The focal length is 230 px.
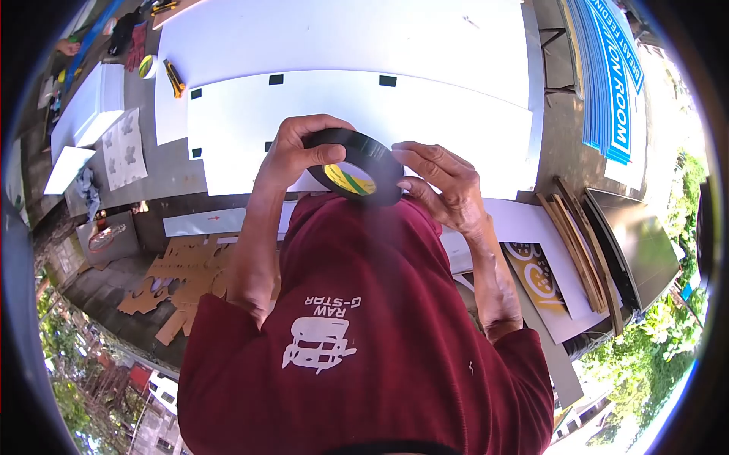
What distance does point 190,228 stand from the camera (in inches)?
57.55

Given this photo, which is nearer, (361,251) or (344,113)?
(361,251)

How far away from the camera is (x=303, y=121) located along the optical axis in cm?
24.7

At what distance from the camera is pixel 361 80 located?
0.414 m

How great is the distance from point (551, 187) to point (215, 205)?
7.768ft

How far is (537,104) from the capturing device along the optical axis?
403 mm

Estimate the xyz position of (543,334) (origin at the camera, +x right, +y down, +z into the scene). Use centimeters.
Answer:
(80.8, 43.8, 71.0)

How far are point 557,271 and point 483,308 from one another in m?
1.121

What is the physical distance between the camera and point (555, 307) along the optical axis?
83.5cm

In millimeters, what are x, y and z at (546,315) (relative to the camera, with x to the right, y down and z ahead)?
(916, 396, 810)

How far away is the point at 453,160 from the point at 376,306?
176mm

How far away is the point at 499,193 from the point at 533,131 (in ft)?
0.674

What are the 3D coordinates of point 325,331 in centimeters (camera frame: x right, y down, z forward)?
(-3.1, 8.9, 20.2)

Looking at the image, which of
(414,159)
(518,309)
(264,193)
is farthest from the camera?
(518,309)

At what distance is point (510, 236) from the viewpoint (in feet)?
4.102

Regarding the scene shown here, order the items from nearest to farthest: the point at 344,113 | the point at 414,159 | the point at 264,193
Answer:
the point at 414,159, the point at 264,193, the point at 344,113

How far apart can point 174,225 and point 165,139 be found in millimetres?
1371

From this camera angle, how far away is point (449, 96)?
0.425 metres

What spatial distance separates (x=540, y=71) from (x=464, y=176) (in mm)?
532

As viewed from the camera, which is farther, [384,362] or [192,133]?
[192,133]

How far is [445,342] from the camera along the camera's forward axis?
0.191 metres

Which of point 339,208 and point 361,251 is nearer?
point 361,251

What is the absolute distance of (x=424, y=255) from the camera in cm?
31.4
